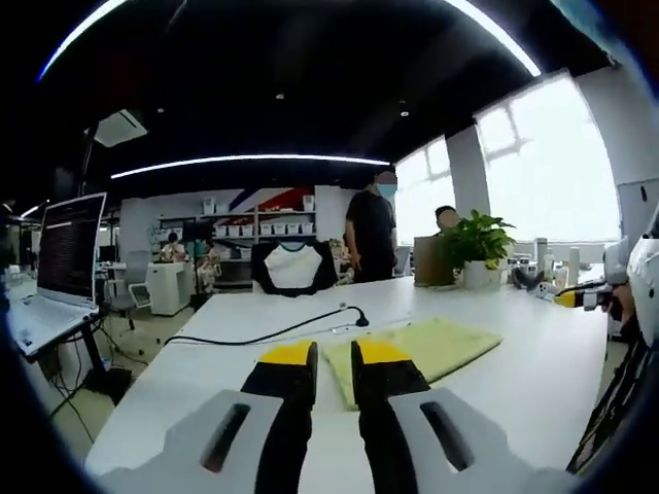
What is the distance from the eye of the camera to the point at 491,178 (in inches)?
84.27

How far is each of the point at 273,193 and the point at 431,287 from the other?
16.114 ft

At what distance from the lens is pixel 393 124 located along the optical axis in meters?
2.869

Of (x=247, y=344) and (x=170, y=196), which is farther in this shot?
(x=170, y=196)

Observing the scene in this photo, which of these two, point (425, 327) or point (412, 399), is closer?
point (412, 399)

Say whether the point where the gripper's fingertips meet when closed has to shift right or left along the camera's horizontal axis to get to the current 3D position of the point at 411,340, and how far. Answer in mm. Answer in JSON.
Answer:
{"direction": "right", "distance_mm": 168}

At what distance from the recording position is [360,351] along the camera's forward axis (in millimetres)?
98

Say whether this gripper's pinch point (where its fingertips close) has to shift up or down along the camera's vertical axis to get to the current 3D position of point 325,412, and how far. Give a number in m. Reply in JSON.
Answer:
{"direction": "down", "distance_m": 0.181}

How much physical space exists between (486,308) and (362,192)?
154.1 centimetres

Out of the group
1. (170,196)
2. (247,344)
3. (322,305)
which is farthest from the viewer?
(170,196)

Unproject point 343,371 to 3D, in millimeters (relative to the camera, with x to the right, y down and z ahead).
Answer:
(11, 217, 328)

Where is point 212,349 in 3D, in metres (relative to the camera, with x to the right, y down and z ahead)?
(-0.288, 0.242, 0.398)

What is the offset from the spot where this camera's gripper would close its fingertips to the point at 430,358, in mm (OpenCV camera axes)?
(177, 161, 210)

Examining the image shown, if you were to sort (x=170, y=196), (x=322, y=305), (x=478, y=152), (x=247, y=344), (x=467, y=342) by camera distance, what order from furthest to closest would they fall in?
(x=170, y=196), (x=478, y=152), (x=322, y=305), (x=247, y=344), (x=467, y=342)

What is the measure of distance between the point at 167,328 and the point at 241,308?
2.237 m

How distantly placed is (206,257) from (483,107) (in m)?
5.189

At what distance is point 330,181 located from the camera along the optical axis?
551.7 centimetres

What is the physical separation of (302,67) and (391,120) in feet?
5.355

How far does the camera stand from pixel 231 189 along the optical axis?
486.3cm

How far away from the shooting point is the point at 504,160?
1.905 meters

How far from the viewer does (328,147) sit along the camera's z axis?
12.215ft

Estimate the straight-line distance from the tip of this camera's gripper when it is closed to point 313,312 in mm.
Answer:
622

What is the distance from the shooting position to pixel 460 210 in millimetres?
2701

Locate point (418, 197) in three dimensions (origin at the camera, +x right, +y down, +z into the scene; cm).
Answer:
(149.9, -87.4, 372.8)

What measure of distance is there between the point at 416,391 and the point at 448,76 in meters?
2.795

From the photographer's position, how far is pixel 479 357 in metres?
0.308

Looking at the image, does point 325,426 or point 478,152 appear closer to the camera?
point 325,426
